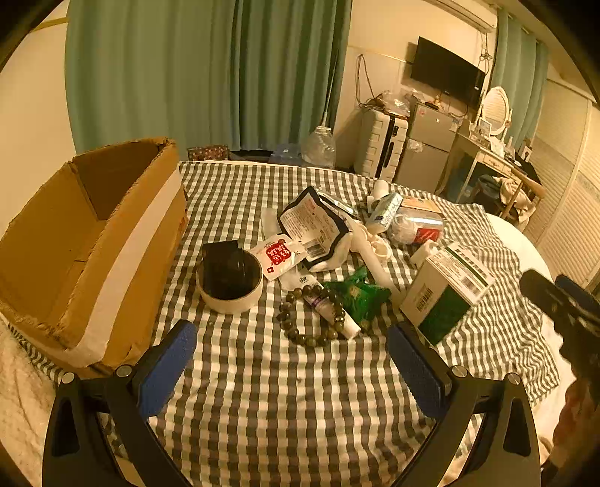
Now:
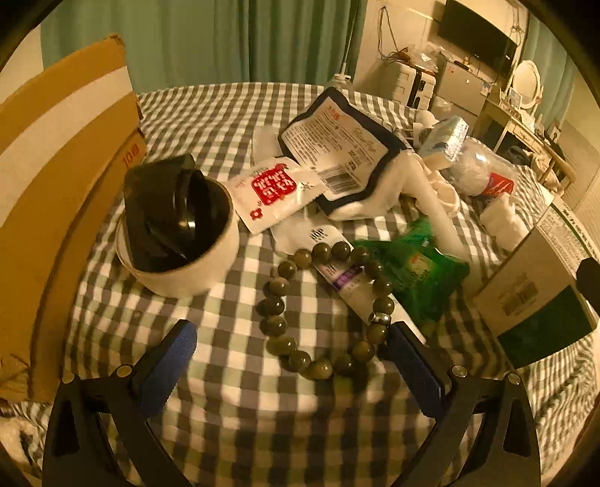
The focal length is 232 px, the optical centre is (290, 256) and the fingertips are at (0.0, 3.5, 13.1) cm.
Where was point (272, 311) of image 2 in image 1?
[284, 318]
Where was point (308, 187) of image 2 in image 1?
[297, 254]
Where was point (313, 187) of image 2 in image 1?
[300, 254]
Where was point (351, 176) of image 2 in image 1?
[321, 246]
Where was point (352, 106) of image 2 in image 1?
[322, 200]
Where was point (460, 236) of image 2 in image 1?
[391, 273]
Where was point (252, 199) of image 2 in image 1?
[267, 261]
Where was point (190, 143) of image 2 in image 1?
[219, 219]
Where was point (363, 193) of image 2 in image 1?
[327, 256]
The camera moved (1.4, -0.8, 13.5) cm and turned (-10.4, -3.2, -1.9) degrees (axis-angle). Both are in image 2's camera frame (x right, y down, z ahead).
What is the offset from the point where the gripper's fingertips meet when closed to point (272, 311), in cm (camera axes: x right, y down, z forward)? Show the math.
Same point in image 1: (284, 318)
Lens distortion: small
With the camera's turn undone = (284, 318) rotated by (10.4, 3.2, 1.9) degrees = (296, 274)
Shift in y = 274 - 311 = -37 px
Pixels from centre = 274 - 256 = 18 px
Depth = (focal length * move down - pixels from centre * move ahead) / shift = (232 * (-0.8) - 18 * 13.5) / (-37) = (-185.6 - 243) / (-37) = -428.6 / (-37) = 11.6 cm
Right of the camera = (x - centre x) * depth / focal length = (272 - 290) * 11.6 / 232 = -0.9 cm
Down from the camera = (y - centre y) * depth / focal length = (311 - 256) * 11.6 / 232 = 2.8 cm
From the fingertips = (right, down, depth) - fingertips = (-0.9, 2.8, 11.6) - (0.0, 3.5, 13.1) = (-0.9, -0.7, -1.5) cm
Is that point where the fingertips would close? maybe
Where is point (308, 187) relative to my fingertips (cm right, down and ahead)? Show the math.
Same point in image 1: (297, 254)
Lens distortion: small
With the camera's turn undone = (297, 254) rotated by (10.4, 3.2, 1.9) degrees = (311, 212)
Shift in y = 212 - 187 = 25 px
Pixels from centre = 212 - 256 = -44 px
Depth = (focal length * move down - pixels from centre * move ahead) / shift = (232 * (-0.8) - (-44) * 13.5) / 25 = (-185.6 - (-594)) / 25 = 408.4 / 25 = 16.3 cm
Right of the camera ~ 1.3 cm
Down from the camera ~ -5.0 cm
From the fingertips = (right, down, depth) - fingertips = (1.3, -5.0, 16.3) - (0.0, 3.5, 13.1) = (1.3, -8.5, 3.2) cm
Is that point where the fingertips would close? no
